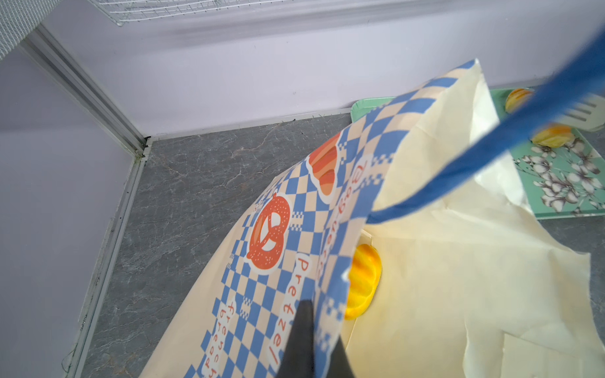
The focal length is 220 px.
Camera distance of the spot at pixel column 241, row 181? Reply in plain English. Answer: 46.0 cm, roughly.
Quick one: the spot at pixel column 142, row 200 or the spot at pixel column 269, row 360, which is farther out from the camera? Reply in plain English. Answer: The farther one is the spot at pixel column 142, row 200.
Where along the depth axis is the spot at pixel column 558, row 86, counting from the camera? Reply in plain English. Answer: It's roughly 7.5 cm from the lens.
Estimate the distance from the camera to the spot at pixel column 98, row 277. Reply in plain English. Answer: The depth is 42.7 cm.
